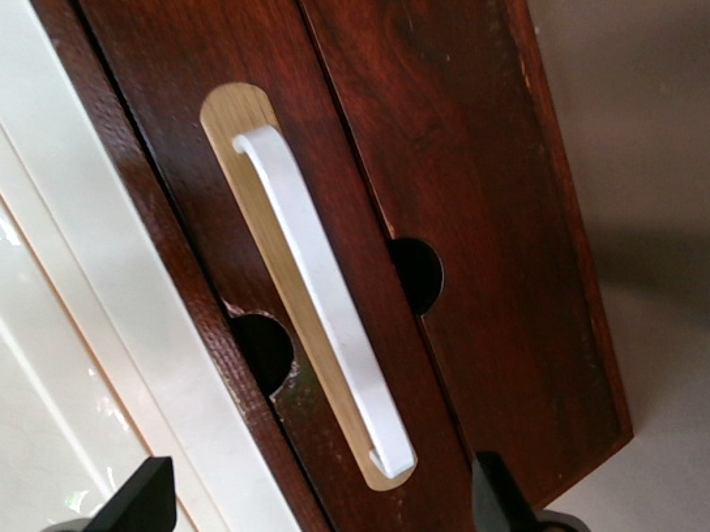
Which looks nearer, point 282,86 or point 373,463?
point 282,86

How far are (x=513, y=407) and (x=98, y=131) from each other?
24.5 centimetres

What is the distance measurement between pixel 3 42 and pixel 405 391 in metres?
0.22

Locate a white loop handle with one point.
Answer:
[321, 299]

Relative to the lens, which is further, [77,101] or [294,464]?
[294,464]

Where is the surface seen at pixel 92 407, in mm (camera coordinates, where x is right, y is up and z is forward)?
(-109, -59, 209)

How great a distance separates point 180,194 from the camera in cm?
20.9

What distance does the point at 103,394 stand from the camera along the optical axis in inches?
8.25

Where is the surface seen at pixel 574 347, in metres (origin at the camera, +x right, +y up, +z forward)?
(0.128, -0.048, 0.292)

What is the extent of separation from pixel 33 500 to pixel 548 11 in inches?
12.44

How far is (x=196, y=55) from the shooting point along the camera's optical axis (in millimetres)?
203

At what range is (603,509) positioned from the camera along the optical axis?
15.87 inches

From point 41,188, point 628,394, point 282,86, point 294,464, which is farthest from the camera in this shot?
point 628,394

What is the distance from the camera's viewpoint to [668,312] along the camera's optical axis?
258mm

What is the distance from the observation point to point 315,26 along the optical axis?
8.45 inches

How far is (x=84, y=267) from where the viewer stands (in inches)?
7.90

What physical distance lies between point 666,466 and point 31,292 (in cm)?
36.0

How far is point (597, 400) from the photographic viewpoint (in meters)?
0.31
